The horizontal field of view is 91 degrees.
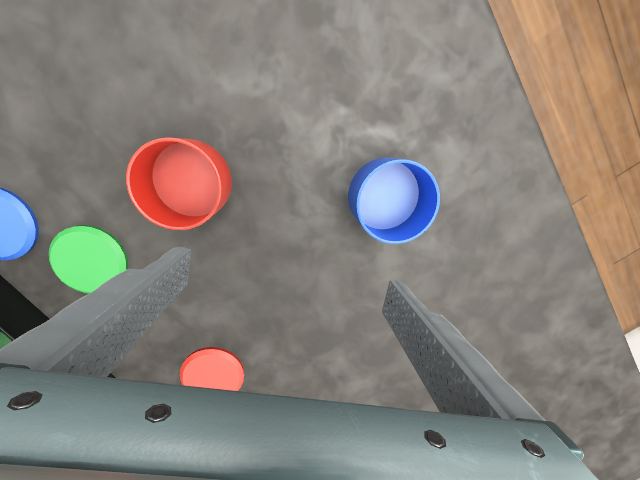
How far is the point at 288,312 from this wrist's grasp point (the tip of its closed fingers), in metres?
0.23

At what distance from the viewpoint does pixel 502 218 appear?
0.41m

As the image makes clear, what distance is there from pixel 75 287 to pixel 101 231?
0.257ft

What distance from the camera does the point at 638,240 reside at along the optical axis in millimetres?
1348

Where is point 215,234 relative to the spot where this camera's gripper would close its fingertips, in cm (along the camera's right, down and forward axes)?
(-10.8, -3.4, 17.6)

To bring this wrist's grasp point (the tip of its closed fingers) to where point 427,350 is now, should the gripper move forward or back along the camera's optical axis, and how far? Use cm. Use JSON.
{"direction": "back", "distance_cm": 5.8}

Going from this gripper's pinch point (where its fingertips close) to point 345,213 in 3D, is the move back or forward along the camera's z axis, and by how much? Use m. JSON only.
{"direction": "forward", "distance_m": 0.181}

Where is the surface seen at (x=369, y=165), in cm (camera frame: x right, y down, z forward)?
(5.6, -8.4, 35.2)

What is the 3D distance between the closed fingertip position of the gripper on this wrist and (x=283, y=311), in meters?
0.23

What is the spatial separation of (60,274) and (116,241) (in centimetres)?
7.7

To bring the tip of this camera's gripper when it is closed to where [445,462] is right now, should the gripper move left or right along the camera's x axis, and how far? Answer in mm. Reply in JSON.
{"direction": "right", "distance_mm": 44}

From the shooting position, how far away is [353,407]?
0.07 metres

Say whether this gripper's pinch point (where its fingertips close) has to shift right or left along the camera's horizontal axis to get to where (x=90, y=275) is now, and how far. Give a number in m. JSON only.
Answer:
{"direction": "left", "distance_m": 0.254}

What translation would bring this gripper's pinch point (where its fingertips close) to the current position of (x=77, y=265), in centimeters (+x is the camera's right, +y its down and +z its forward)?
(-26.6, 0.2, 16.3)

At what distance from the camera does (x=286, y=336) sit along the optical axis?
16.92 inches

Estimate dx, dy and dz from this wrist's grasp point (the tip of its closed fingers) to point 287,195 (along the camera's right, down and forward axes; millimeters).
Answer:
(-20, -81, 169)

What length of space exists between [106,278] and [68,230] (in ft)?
0.22

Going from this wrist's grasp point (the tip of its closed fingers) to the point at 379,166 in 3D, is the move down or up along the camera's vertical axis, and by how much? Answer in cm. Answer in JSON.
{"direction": "up", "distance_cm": 10.2}

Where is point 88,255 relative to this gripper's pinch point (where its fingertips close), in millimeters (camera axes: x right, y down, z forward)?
(-252, -9, 161)

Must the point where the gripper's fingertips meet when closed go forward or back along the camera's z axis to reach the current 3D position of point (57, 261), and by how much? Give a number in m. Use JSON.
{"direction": "forward", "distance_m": 0.160}
